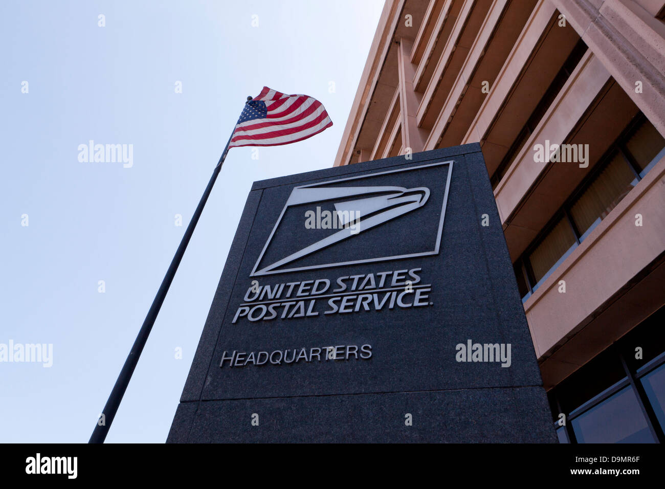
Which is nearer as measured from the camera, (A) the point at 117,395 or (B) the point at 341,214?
(A) the point at 117,395

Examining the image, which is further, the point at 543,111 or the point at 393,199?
the point at 543,111

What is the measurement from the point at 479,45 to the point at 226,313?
12.3 m

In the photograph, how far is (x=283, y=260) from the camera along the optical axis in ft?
18.9

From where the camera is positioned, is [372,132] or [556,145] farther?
[372,132]

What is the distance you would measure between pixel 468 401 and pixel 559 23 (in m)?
9.87

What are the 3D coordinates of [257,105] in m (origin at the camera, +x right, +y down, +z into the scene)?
(-1.71, -3.18, 10.13)

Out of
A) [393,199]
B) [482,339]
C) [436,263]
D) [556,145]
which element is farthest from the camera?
[556,145]

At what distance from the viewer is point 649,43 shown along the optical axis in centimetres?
664

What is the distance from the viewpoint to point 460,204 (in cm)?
548

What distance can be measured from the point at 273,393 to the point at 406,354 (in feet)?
4.51

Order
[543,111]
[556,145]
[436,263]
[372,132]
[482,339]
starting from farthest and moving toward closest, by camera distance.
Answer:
[372,132] > [543,111] > [556,145] > [436,263] > [482,339]

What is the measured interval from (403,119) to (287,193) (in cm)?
1258

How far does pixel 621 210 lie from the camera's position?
730 centimetres

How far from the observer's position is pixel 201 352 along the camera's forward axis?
508 centimetres

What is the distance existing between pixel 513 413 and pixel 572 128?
747 centimetres

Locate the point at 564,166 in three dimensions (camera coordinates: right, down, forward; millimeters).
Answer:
(5091, -1712, 9727)

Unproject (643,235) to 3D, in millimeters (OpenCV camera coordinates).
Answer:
(4741, -144, 6750)

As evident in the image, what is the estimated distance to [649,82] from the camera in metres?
6.50

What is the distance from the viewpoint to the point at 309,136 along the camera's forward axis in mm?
9531

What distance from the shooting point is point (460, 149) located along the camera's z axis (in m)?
6.21

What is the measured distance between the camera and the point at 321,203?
634 cm

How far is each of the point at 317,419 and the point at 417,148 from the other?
1377 centimetres
